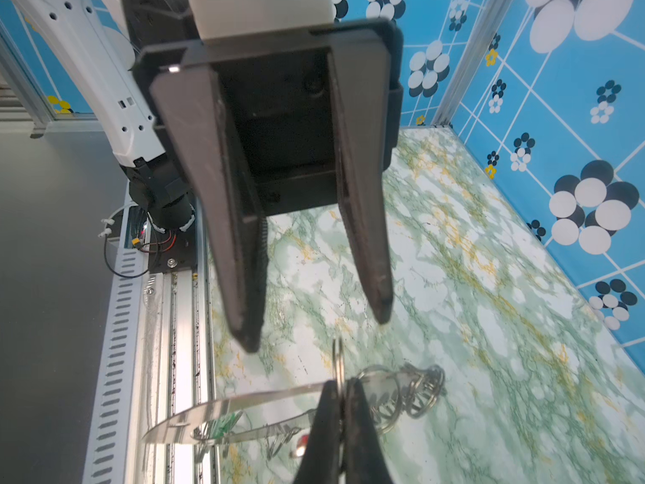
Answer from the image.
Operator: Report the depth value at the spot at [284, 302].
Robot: 0.471m
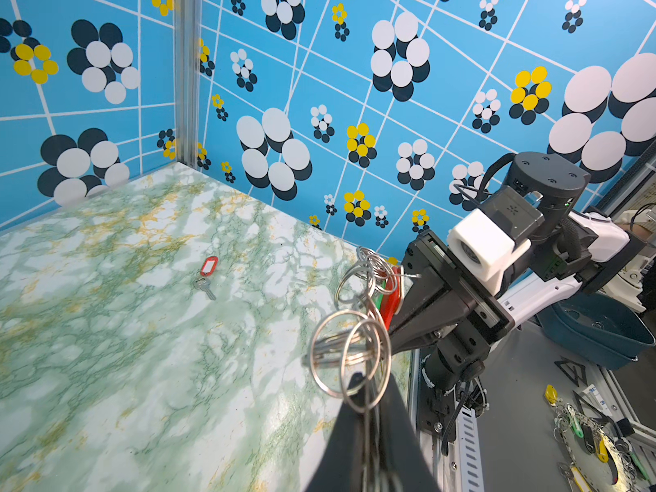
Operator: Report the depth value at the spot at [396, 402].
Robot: 0.077m
